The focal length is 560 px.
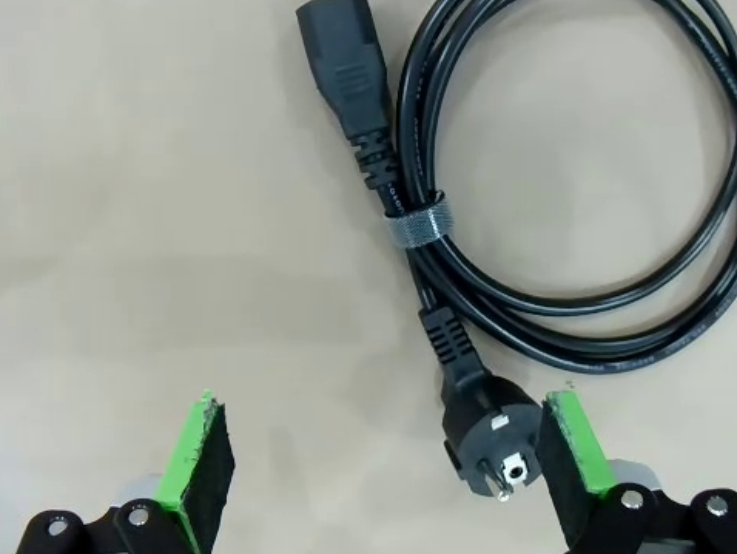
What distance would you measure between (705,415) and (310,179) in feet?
0.661

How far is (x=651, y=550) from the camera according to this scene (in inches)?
3.43

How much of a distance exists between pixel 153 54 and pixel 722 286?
23.2 centimetres

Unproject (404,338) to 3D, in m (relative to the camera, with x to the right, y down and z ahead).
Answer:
(0.013, 0.022, 0.198)

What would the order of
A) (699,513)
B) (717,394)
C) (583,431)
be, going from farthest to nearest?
(717,394) > (583,431) > (699,513)

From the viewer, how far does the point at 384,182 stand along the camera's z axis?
17.0 cm

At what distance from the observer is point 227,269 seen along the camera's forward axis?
188 mm

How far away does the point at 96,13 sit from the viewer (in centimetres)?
16.2

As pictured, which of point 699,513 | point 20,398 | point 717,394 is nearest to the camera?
point 699,513

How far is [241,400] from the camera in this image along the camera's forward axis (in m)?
0.200

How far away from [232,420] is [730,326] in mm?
211

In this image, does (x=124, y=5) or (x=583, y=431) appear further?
(x=124, y=5)

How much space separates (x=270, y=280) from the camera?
190 mm

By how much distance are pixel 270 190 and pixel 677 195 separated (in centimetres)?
15.2

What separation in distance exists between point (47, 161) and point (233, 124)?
0.230 feet

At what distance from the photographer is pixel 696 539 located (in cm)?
8.5

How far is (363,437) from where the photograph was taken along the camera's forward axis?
0.207m

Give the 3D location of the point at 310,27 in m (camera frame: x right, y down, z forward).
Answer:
(-0.018, -0.076, 0.159)

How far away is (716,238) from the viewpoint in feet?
0.652

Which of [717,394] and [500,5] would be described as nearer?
[500,5]

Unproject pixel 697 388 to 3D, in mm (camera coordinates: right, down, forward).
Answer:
(145, 50, 215)

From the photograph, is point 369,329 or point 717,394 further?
point 717,394

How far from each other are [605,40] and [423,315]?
11.9 centimetres
